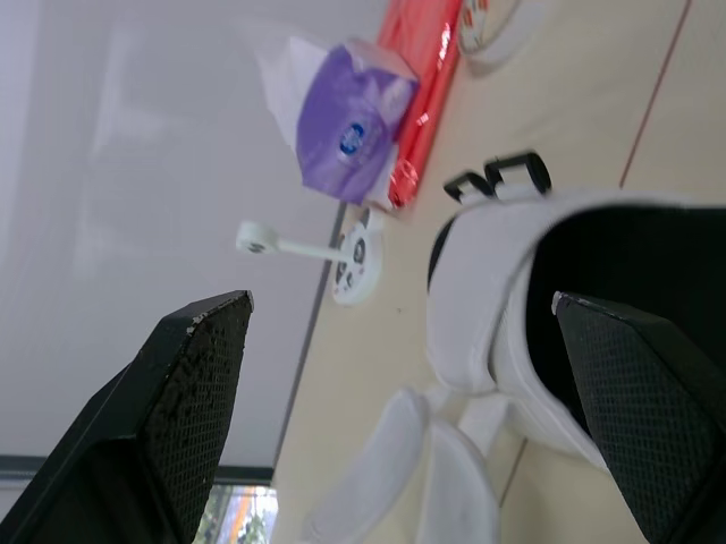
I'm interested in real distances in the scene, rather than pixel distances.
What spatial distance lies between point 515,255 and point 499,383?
1.86 inches

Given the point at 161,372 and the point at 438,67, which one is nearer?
the point at 161,372

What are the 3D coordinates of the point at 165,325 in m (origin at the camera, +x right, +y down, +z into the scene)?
(-0.032, 0.009, 0.071)

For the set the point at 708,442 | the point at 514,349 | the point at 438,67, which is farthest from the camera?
the point at 438,67

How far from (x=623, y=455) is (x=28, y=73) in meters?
0.70

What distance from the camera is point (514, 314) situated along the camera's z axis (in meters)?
0.14

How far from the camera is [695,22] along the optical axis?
16.9 centimetres

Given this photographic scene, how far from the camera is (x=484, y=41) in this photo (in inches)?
12.41

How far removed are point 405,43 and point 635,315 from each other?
15.94 inches

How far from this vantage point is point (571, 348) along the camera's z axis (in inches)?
3.82

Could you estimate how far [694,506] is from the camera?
0.06 meters

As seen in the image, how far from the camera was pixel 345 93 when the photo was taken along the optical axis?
1.187ft

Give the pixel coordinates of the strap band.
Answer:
[489, 283]

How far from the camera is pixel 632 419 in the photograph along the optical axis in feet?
0.24

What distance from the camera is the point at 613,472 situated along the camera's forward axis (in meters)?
0.08

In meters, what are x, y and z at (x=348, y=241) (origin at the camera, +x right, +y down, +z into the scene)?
(-0.015, -0.031, 0.467)

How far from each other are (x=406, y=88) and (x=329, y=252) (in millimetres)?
180

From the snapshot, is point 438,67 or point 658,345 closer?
point 658,345
